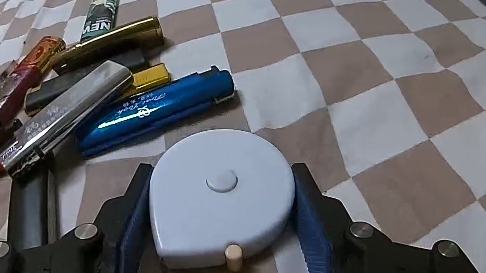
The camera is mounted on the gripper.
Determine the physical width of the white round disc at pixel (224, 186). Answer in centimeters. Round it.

Probably around 5cm.

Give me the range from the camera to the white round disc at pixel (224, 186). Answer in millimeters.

The camera is 96mm from the white round disc at pixel (224, 186).

